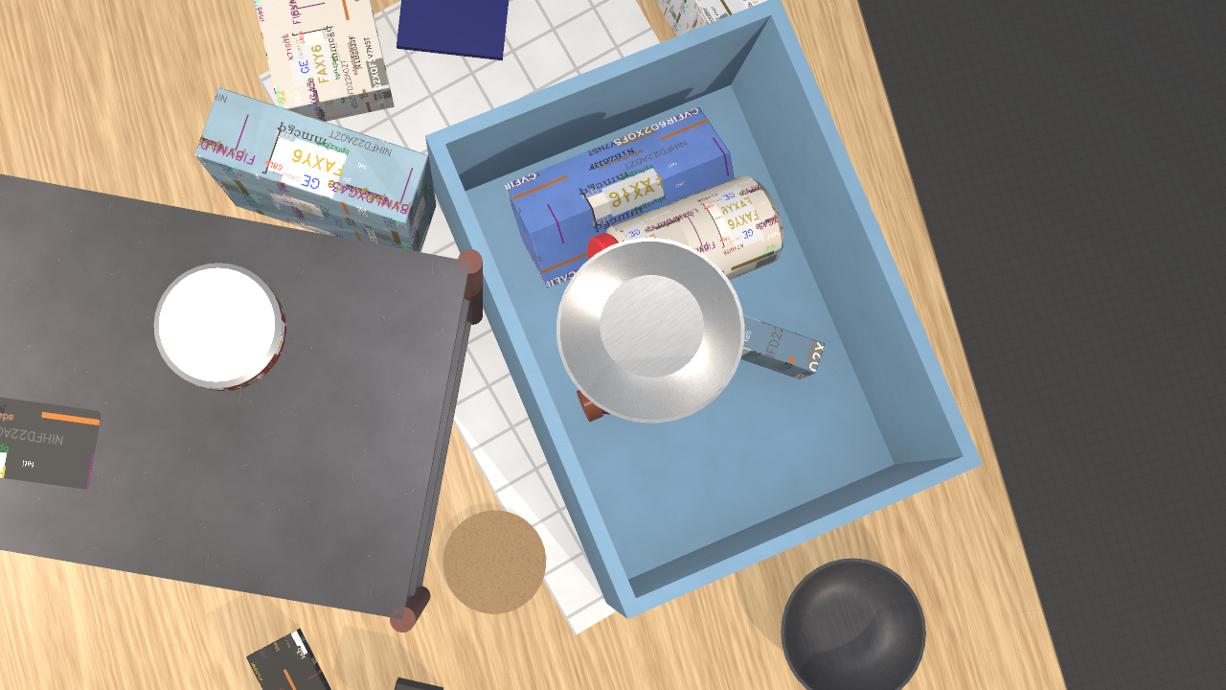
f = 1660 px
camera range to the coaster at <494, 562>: 1.46 meters
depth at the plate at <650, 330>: 1.36 meters
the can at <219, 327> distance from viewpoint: 1.12 meters
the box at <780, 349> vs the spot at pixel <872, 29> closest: the box at <780, 349>
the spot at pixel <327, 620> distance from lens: 1.45 meters
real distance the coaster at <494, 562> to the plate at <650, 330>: 0.27 meters
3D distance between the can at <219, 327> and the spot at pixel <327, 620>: 0.42 meters
